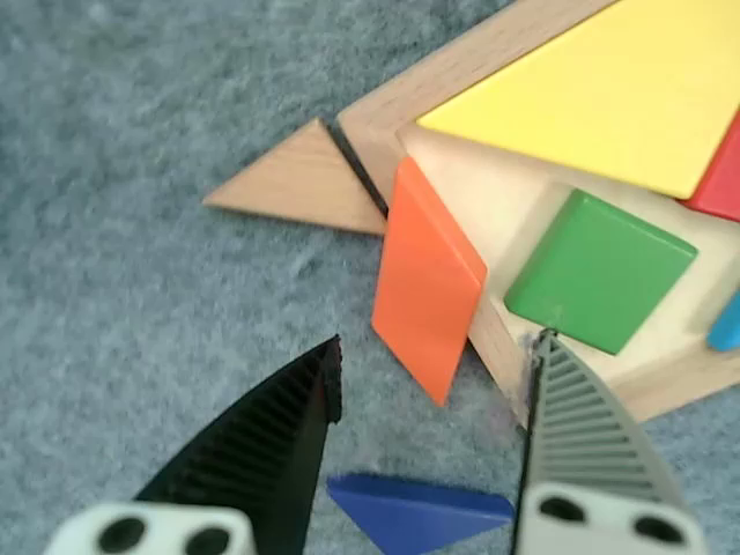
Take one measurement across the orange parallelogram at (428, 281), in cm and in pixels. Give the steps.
Physical span: about 2.6 cm
Endpoints: (379, 274), (481, 290)
Apparent span = sqrt((481 - 379)^2 + (290 - 274)^2) = 103 px
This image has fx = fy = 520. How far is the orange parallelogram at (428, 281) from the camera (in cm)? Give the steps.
Depth = focal length * physical span / apparent span = 520 * 2.6 / 103 = 13.1 cm
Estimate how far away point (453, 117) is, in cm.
11.8
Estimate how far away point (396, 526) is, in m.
0.180
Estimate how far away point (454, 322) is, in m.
0.131
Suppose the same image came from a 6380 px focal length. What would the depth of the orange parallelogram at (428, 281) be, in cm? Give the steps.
Depth = focal length * physical span / apparent span = 6380 * 2.6 / 103 = 161.0 cm
